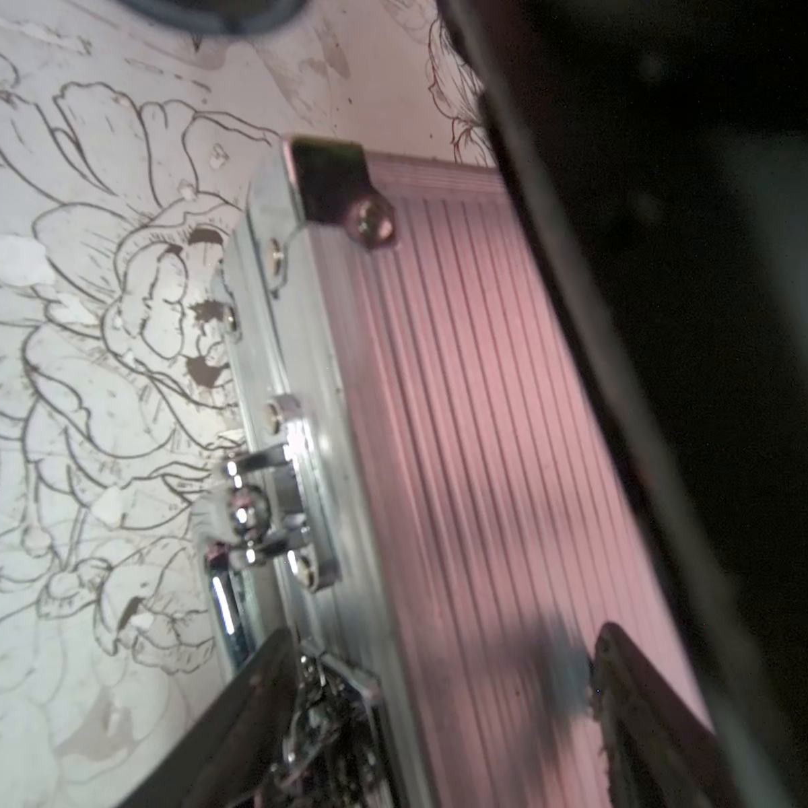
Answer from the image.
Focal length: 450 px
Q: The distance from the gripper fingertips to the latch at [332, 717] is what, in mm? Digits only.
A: 25
